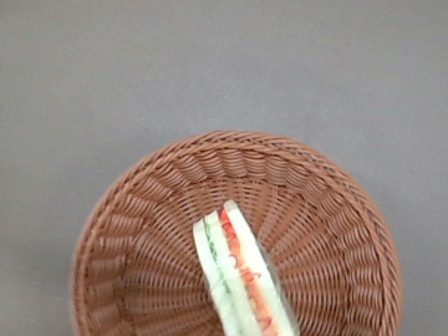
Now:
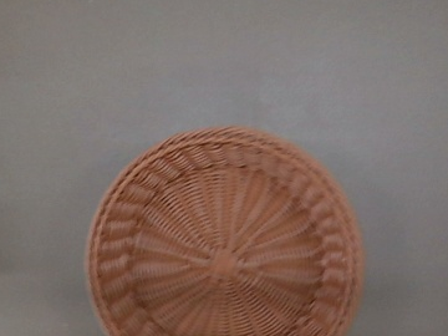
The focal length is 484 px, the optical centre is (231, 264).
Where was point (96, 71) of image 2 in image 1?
[136, 35]
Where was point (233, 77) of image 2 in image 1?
[293, 81]
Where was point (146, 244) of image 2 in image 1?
[148, 249]
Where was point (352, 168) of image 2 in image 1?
[404, 216]
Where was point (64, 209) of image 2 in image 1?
[61, 186]
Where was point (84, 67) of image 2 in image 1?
[122, 27]
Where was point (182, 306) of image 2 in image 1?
[174, 330]
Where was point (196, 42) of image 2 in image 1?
[260, 30]
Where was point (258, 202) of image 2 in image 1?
[290, 230]
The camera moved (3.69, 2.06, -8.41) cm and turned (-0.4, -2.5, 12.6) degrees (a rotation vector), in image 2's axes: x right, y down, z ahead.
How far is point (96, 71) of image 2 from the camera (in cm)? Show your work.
Match in image 1: (136, 35)
Lens distortion: small
Corrected for the turn = (136, 35) rotated by (0.4, 2.5, -12.6) degrees = (110, 57)
Shift in x = 110 - 96 = 14 px
Pixels from centre = 110 - 231 = -121 px
Depth = (focal length × move right - pixels from centre × move ahead) / shift = (484 × 3.69 - (-121) × (-8.41)) / 14 = (1785.96 - 1017.61) / 14 = 768.35 / 14 = 54.9 cm
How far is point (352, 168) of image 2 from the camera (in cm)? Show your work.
Match in image 1: (404, 216)
Lens distortion: small
Corrected for the turn = (404, 216) rotated by (0.4, 2.5, -12.6) degrees = (413, 172)
Shift in x = 413 - 352 = 61 px
Pixels from centre = 413 - 231 = 182 px
Depth = (focal length × move right - pixels from centre × move ahead) / shift = (484 × 3.69 - 182 × (-8.41)) / 61 = (1785.96 - (-1530.62)) / 61 = 3316.58 / 61 = 54.4 cm
